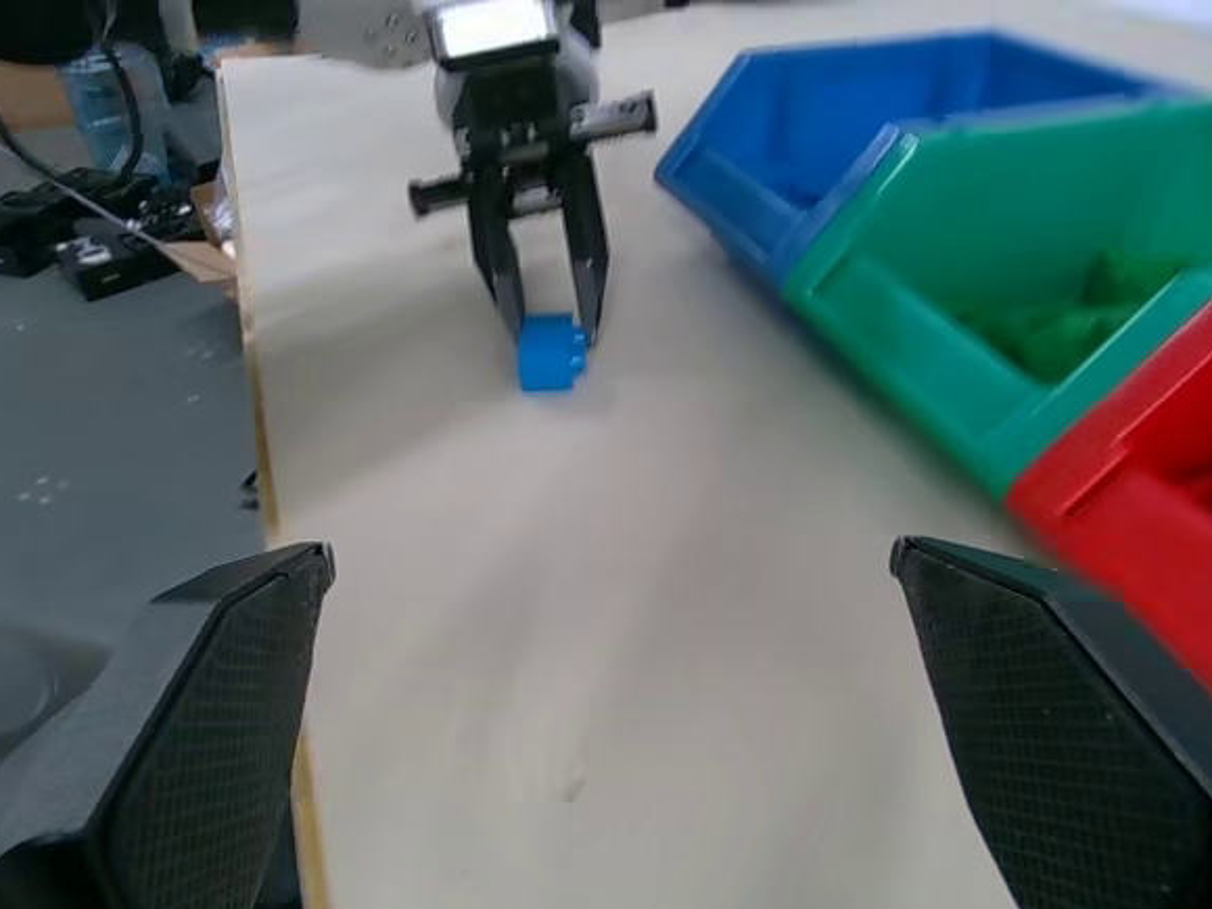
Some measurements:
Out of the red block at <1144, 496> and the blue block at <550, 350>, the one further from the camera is the blue block.
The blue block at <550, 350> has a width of 1 inch.
